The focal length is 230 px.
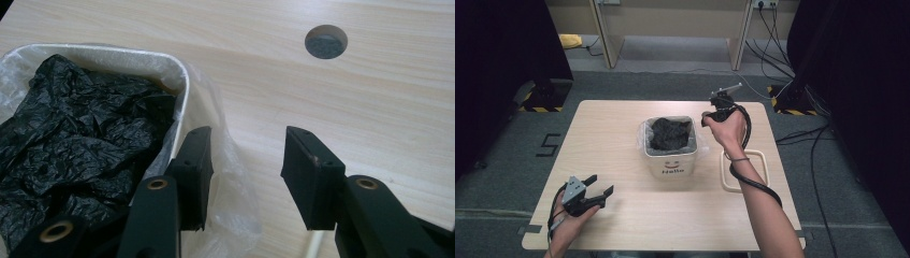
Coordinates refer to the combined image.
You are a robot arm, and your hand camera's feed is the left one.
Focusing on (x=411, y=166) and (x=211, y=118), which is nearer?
(x=211, y=118)

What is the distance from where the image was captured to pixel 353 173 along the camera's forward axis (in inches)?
9.38

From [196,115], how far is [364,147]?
0.192 meters

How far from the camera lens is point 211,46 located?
315 mm

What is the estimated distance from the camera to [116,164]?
0.449ft

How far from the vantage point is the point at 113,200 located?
0.139 meters

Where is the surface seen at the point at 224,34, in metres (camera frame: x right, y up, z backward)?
(-0.003, 0.130, -0.317)

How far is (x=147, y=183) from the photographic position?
70 mm

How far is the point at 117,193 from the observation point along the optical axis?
0.140 meters

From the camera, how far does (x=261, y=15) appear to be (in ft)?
1.031

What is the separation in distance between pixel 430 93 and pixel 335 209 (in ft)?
0.851

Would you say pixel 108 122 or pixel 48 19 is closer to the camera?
pixel 108 122

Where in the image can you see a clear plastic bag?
(226, 161)

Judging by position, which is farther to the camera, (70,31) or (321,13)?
(70,31)

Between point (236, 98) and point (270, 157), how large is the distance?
8.3 cm

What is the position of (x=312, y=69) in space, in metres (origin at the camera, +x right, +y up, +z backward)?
(0.102, 0.072, -0.279)

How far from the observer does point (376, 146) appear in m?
0.241

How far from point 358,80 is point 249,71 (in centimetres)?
12.7
